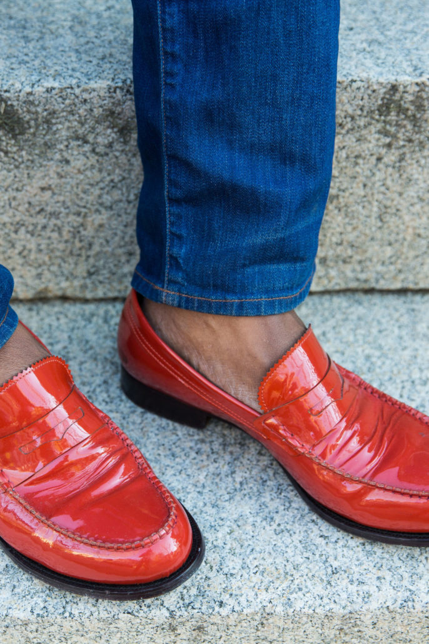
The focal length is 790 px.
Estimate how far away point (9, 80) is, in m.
0.70
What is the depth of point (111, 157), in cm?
74.2
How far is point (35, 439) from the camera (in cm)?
57.3
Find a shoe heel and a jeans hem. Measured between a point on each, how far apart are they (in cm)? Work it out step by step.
Shoe heel: pixel (162, 402), depth: about 69.2 cm
Jeans hem: pixel (221, 304), depth: about 61.5 cm
Offset across the image: about 9.9 cm
Depth offset = 69.2 - 61.5 = 7.7 cm
Straight-line distance = sqrt(offset across the image^2 + depth offset^2) = sqrt(9.9^2 + 7.7^2) = 12.5 cm
